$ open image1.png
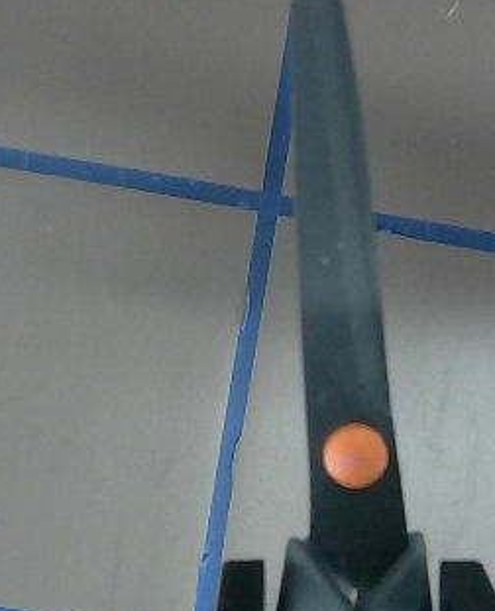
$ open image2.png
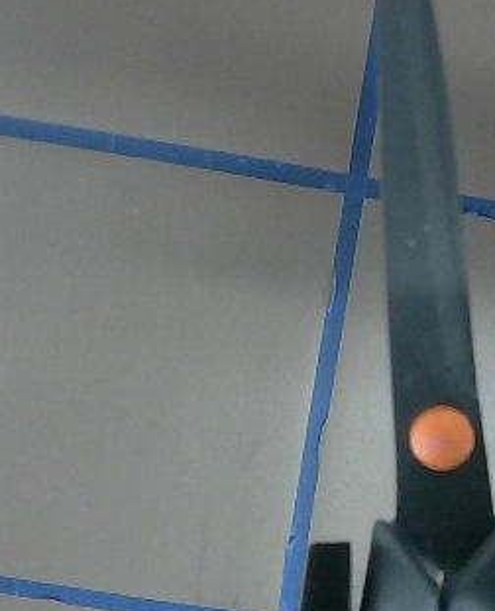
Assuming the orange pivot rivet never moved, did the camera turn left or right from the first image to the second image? Left
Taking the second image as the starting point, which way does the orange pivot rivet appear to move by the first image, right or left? Left
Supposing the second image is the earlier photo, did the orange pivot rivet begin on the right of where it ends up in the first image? Yes
